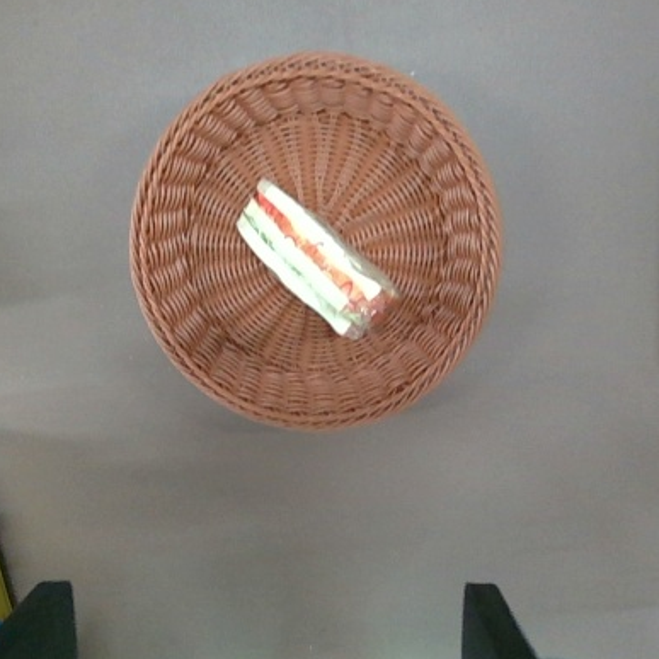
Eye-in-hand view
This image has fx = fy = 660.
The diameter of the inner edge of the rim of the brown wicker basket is 27.5 cm.
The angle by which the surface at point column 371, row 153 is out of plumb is 86 deg.
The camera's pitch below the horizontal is 77 deg.
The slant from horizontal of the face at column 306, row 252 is 41 deg.
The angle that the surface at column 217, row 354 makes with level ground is 55 deg.
